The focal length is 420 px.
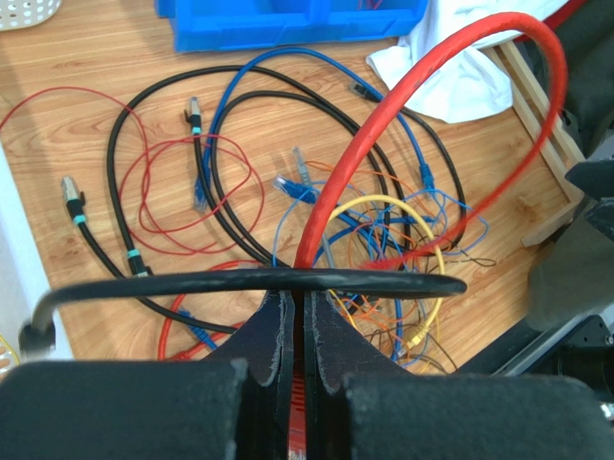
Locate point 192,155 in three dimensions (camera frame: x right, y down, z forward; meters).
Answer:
(-0.113, -0.073, 0.409)

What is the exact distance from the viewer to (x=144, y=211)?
0.376 m

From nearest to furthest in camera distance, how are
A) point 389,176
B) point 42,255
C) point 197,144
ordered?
point 42,255 < point 197,144 < point 389,176

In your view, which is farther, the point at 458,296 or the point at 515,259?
the point at 515,259

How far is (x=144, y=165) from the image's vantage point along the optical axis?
0.388 m

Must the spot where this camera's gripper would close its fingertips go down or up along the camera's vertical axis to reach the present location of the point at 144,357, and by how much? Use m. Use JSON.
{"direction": "down", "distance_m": 0.086}

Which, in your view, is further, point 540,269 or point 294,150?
point 540,269

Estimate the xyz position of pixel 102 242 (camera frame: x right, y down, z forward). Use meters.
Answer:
(-0.177, 0.011, 0.355)

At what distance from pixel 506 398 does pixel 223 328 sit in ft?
1.149

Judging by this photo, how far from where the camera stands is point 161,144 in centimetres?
39.9

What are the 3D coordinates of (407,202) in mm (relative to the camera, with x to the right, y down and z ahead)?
(120, -32, 496)

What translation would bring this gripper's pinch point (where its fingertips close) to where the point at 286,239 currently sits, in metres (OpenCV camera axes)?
(-0.019, -0.011, 0.274)

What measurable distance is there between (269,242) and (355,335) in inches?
12.95

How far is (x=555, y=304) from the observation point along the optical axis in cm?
48.6

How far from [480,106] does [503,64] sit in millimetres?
96

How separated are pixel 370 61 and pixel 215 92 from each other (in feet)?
0.684

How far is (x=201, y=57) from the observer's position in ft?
1.452

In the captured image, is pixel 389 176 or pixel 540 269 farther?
pixel 540 269

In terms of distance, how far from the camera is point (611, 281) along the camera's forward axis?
44.6cm

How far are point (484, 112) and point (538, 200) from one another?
0.481ft

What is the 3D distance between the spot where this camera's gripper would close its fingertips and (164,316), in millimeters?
247

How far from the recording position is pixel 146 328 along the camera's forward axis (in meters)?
0.349

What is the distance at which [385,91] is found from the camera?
53.1cm

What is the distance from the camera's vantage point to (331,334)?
0.090 m

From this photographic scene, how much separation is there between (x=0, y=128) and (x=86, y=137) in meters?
0.066

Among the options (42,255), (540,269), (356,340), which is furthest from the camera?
(540,269)

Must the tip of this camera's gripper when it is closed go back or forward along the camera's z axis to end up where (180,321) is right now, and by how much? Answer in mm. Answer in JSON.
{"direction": "forward", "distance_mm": 197}
